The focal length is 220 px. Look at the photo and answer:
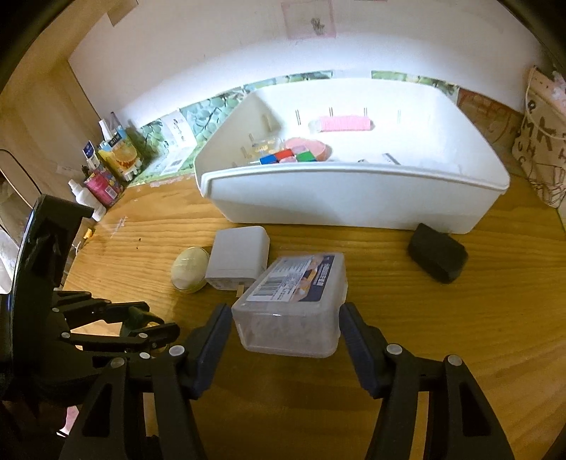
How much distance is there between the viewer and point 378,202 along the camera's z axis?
17.2cm

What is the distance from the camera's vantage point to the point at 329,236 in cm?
21.9

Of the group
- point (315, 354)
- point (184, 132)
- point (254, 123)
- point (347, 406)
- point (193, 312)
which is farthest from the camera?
point (184, 132)

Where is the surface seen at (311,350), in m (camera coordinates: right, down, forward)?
(0.013, 0.053, 0.105)

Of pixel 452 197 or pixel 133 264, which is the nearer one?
pixel 452 197

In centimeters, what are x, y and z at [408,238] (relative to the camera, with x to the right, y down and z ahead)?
(12.5, -1.1, 19.7)

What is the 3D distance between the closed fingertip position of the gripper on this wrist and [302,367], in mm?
68

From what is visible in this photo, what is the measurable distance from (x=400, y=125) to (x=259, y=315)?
14.53 inches

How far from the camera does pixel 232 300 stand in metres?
0.20

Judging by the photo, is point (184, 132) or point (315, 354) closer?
point (315, 354)

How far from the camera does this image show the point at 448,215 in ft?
0.53

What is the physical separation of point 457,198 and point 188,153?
1.570 feet

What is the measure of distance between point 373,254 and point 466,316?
11.4 centimetres

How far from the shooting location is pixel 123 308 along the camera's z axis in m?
0.15

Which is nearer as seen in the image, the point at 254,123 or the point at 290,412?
the point at 290,412

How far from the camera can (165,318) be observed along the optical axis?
211 millimetres

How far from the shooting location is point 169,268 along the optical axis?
0.811ft

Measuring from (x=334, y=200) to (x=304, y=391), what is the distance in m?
0.16

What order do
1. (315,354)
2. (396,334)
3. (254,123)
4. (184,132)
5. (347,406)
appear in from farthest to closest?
(184,132)
(254,123)
(396,334)
(347,406)
(315,354)

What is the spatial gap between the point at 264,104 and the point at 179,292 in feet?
1.07

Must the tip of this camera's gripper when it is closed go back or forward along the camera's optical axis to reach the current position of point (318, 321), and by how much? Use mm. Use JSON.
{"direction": "back", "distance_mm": 30}

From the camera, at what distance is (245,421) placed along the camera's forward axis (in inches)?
5.56

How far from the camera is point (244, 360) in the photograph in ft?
0.57

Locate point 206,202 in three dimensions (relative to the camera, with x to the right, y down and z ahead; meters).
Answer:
(-0.115, -0.068, 0.296)

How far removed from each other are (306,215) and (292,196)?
0.03 meters

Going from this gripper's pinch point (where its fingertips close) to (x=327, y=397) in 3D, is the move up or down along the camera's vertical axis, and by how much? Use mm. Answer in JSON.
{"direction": "down", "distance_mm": 80}

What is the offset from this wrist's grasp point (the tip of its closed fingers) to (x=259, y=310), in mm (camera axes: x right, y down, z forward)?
(-15, -5, -21)
